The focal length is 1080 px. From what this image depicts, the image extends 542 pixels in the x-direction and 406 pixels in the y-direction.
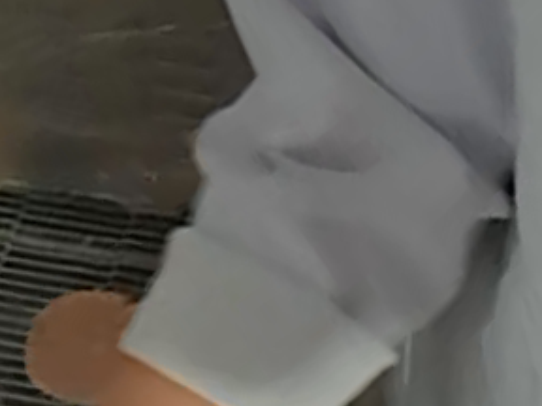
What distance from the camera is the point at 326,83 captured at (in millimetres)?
365

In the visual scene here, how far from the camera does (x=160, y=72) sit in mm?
499

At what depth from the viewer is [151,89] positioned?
20.02 inches

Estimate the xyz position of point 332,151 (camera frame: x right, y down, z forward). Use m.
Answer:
(0.021, -0.018, 0.371)

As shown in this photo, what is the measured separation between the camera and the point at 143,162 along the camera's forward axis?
0.548 m

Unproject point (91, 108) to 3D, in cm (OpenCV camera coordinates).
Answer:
(-8.6, -4.6, 52.4)

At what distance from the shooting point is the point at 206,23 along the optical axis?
1.559 ft

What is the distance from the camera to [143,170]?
1.817 feet

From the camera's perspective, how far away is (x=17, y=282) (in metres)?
0.613

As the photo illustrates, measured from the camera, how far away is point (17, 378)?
578 millimetres

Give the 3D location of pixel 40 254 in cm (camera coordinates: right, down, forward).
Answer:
(-13.2, 3.0, 62.4)

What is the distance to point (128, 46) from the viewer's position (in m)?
0.487

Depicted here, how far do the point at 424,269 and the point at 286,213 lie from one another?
57mm
